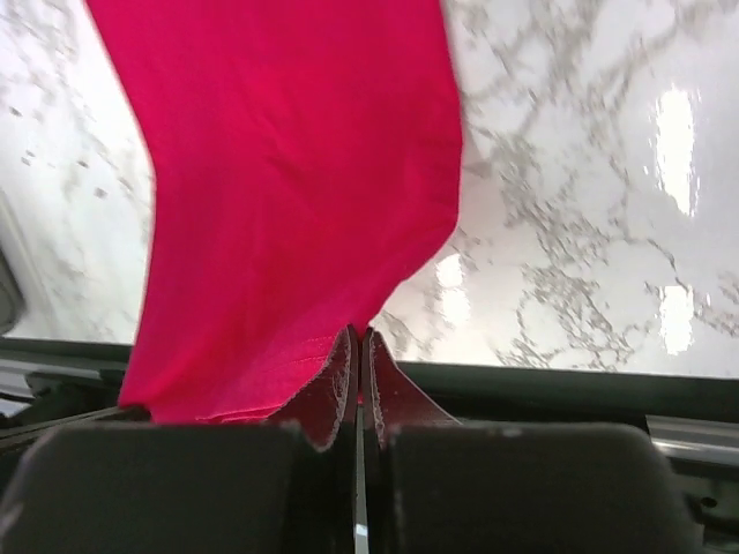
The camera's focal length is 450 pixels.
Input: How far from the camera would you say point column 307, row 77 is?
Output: Roughly 23.5 centimetres.
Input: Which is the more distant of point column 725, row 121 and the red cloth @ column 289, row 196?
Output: The red cloth @ column 289, row 196.
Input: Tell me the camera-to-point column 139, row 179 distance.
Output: Roughly 33.1 centimetres.
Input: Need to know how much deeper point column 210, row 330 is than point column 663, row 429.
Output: Roughly 5.8 centimetres.
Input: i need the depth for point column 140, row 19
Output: Roughly 27.2 centimetres.
